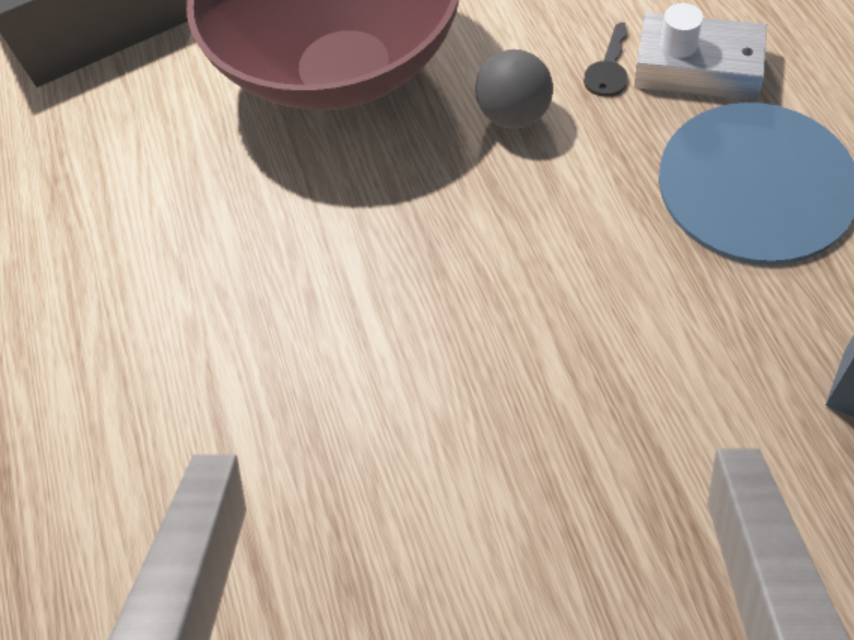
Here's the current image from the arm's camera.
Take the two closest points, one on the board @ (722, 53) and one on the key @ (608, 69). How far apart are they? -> 0.004m
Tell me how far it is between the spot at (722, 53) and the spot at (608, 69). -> 0.060m
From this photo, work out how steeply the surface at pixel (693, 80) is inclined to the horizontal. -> 90 deg
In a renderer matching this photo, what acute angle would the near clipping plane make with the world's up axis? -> 61 deg
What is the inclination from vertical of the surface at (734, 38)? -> 90 deg
